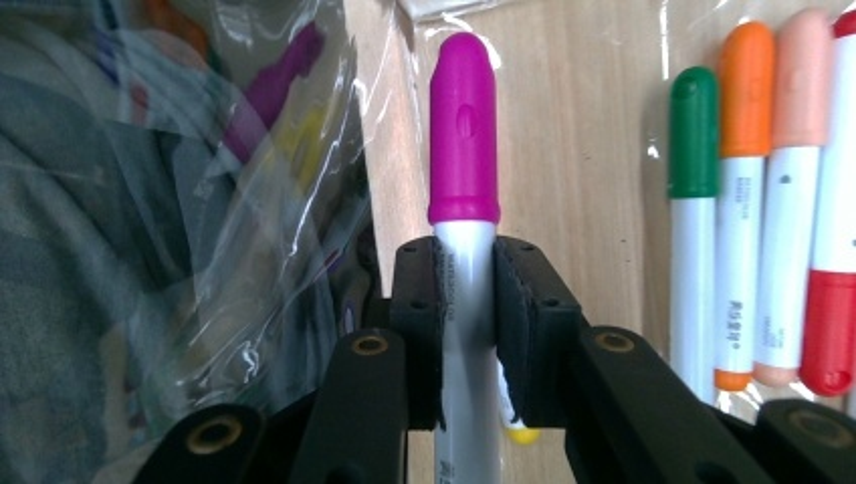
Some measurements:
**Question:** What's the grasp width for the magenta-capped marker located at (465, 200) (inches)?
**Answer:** 0.7

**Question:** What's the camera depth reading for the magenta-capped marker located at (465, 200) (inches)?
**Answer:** 4.3

